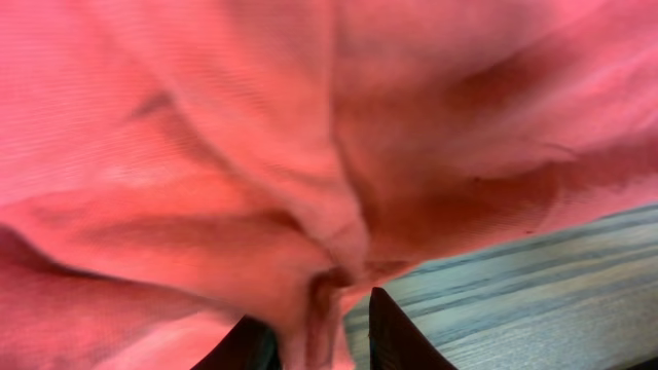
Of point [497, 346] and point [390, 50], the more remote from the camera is point [497, 346].
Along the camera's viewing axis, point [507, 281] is 0.142 m out.
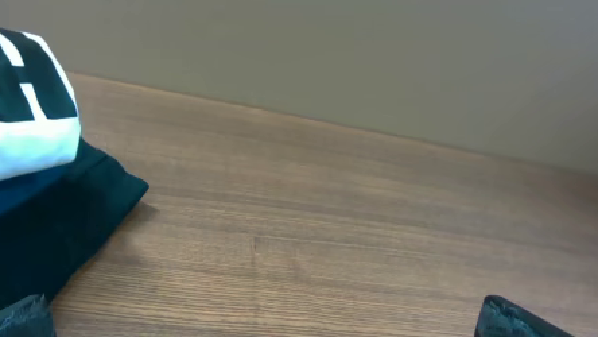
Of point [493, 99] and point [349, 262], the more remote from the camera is point [493, 99].
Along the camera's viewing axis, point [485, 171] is 0.661 m out.
